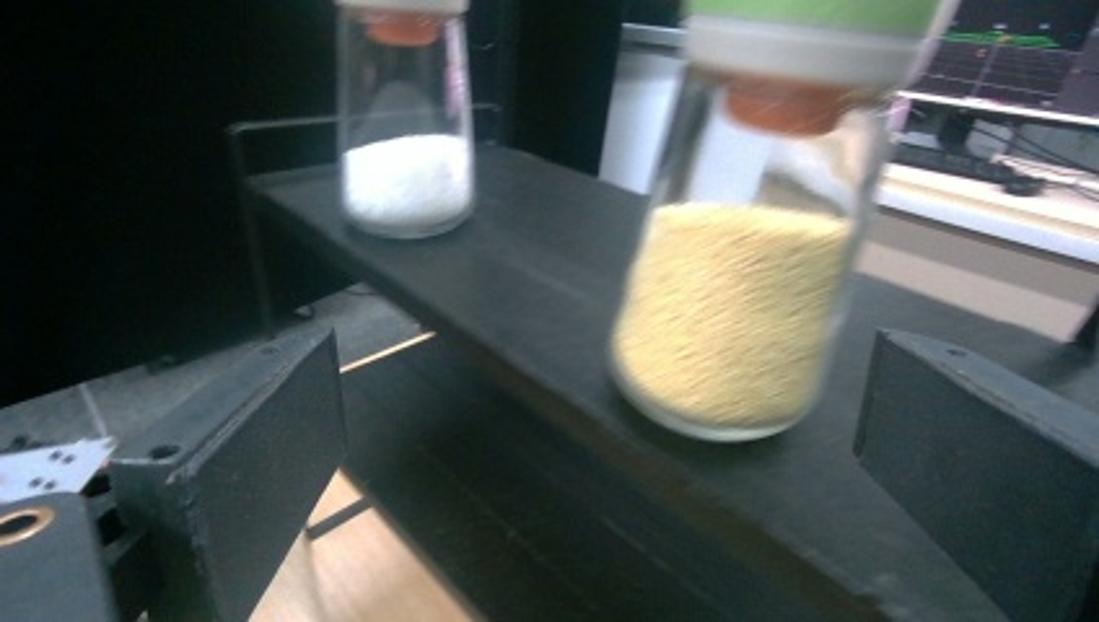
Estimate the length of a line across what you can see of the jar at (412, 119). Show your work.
True span ~ 6.4 cm
Endpoints: (338, 119), (470, 119)
Span in the image = 470 - 338 = 132 px
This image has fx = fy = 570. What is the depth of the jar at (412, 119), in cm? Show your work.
Distance from the camera = focal length * true span / span in the image = 570 * 6.4 / 132 = 27.6 cm
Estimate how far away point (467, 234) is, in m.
0.302
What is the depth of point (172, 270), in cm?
130.8
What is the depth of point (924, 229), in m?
1.164
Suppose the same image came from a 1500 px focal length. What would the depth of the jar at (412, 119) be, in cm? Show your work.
Distance from the camera = focal length * true span / span in the image = 1500 * 6.4 / 132 = 72.7 cm
